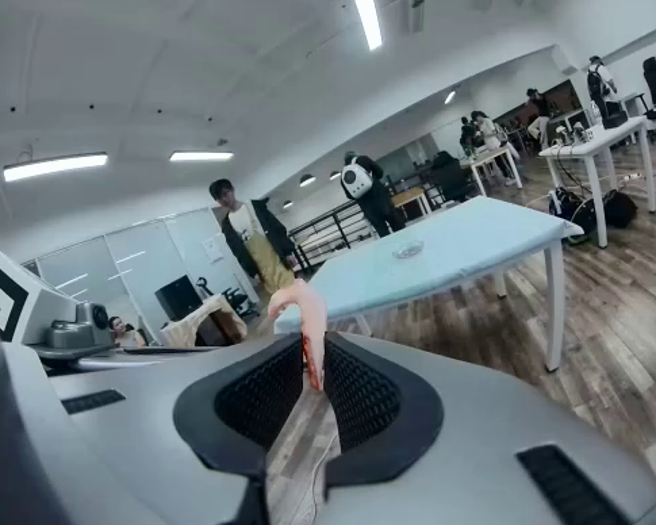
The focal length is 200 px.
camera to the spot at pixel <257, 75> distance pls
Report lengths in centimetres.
236.1
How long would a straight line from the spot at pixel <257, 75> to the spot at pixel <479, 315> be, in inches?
163.6
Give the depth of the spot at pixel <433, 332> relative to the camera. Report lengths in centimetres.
135.8
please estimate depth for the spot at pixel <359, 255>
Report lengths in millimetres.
1313
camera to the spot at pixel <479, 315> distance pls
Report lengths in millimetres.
1223
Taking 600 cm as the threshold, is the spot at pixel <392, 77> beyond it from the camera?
No.
